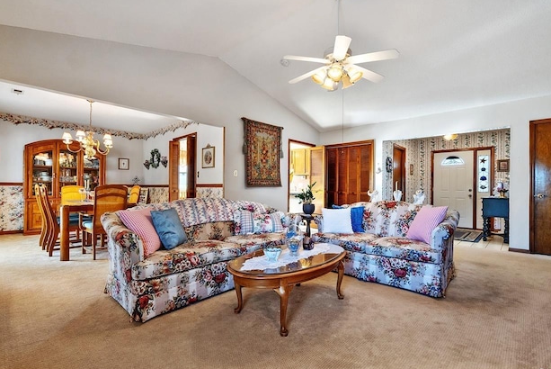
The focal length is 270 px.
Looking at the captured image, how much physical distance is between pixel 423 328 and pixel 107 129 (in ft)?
24.3

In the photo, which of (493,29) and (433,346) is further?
(493,29)

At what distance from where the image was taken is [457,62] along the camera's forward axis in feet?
11.4

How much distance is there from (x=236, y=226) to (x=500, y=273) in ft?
10.8

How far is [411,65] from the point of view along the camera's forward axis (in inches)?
145

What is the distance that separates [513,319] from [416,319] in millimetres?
777

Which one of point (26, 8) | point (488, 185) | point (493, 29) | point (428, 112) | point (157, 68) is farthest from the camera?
point (488, 185)

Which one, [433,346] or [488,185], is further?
[488,185]

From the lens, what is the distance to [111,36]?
3145 mm

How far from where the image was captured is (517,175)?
14.0 feet

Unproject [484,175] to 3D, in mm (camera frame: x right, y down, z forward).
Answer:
(5025, -231, 6385)

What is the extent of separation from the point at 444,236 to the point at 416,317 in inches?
32.6

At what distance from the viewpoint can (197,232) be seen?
3.17 m

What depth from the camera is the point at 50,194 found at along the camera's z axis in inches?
232

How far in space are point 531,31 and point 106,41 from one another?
15.9 feet

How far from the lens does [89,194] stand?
5.06 m

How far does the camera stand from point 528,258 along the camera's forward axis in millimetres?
3876

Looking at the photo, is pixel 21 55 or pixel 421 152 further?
pixel 421 152

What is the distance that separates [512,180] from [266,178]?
4.12 meters

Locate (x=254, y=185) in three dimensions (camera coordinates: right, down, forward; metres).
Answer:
(-0.38, 0.02, 4.94)

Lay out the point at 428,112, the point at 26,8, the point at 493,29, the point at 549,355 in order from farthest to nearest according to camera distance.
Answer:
the point at 428,112, the point at 493,29, the point at 26,8, the point at 549,355

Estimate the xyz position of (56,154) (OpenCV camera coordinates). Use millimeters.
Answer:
(-4718, -652, 5879)

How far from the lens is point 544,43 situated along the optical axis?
9.84 feet
